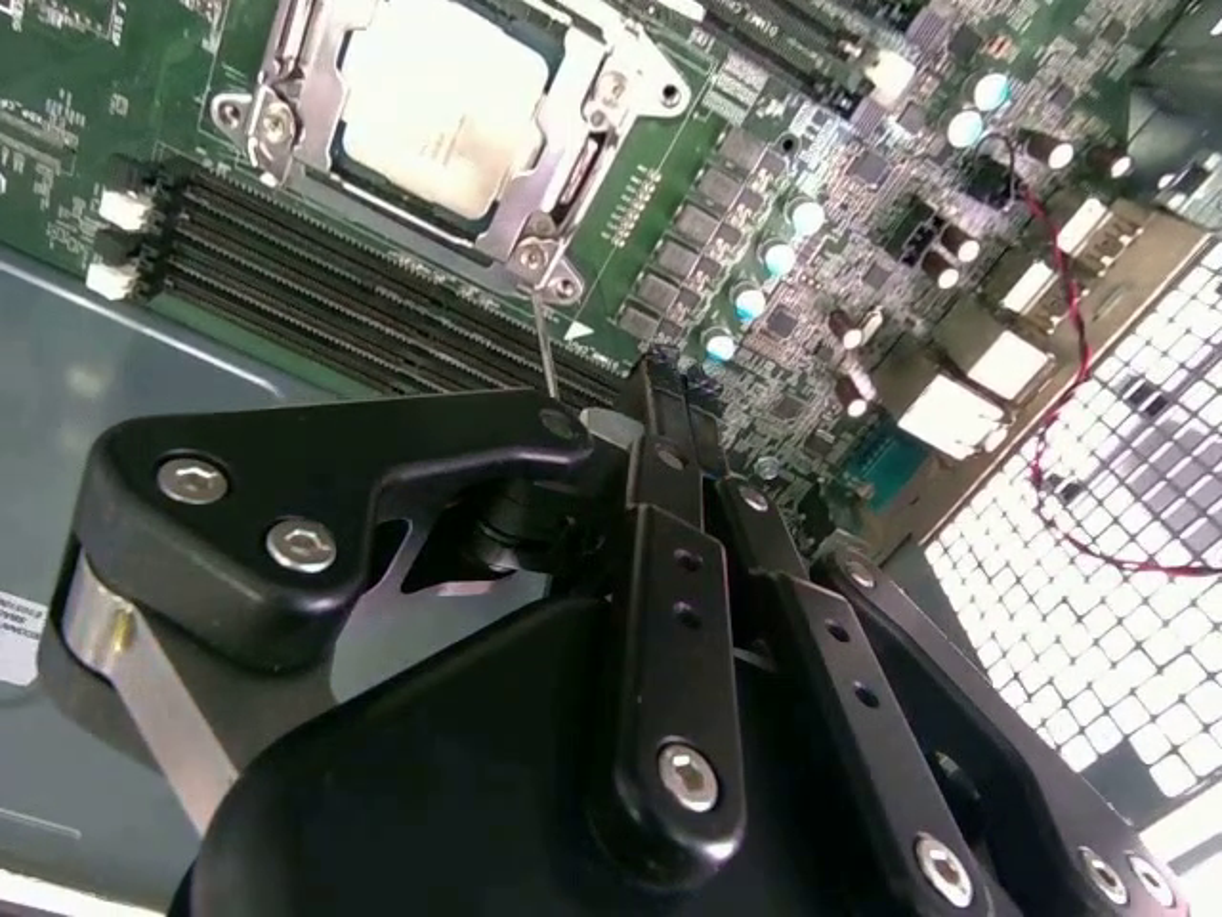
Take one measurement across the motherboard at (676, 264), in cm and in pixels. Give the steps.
Physical span ≈ 28.0 cm
Edge pixels: (52, 264), (1108, 264)
Span in pixels = 1108 − 52 = 1056 px
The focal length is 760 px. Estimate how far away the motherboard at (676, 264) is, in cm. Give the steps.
Distance = focal length × physical span ÷ span in pixels = 760 × 28.0 ÷ 1056 = 20.2 cm
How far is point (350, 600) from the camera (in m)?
0.071
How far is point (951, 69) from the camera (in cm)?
17.9
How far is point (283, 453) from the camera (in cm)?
8.1
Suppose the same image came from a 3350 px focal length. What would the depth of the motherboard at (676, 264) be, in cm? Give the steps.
Distance = focal length × physical span ÷ span in pixels = 3350 × 28.0 ÷ 1056 = 88.8 cm
